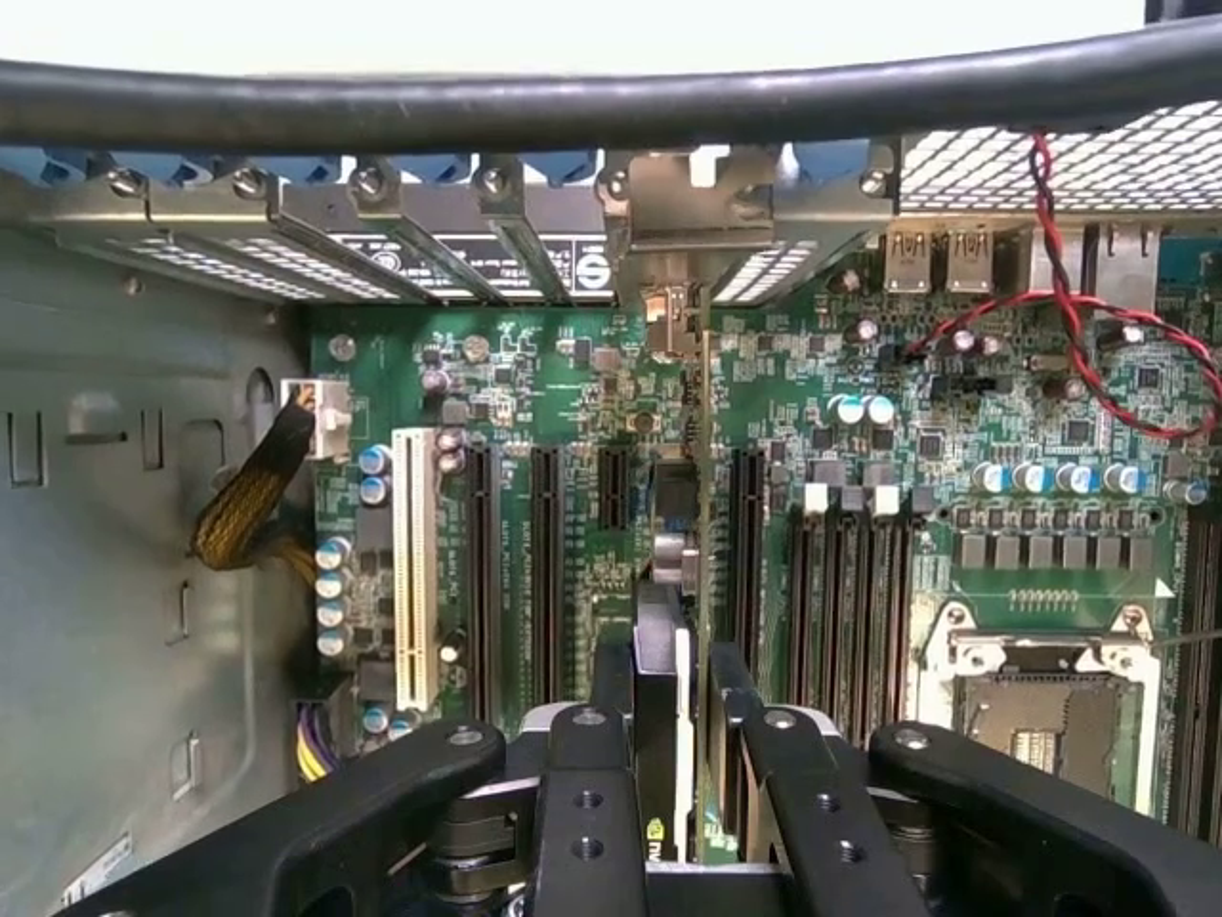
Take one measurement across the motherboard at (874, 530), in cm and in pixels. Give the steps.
Physical size ~ 27.9 cm
Opposite edges: (315, 486), (1200, 557)
Size in the image = sqrt((1200 - 315)**2 + (557 - 486)**2) = 888 px
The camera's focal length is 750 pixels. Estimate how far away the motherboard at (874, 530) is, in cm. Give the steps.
Distance = focal length * physical size / size in the image = 750 * 27.9 / 888 = 23.6 cm
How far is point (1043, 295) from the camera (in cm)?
18.1
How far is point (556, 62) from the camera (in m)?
0.078
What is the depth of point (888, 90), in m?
0.077
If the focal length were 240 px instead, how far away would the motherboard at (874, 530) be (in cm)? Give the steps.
Distance = focal length * physical size / size in the image = 240 * 27.9 / 888 = 7.5 cm
